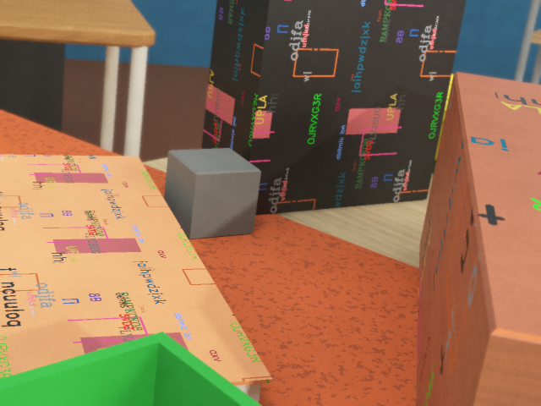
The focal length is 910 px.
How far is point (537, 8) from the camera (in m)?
1.966
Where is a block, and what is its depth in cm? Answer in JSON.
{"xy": [211, 192], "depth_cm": 30.5}
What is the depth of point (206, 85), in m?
3.275
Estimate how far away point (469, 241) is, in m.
0.173
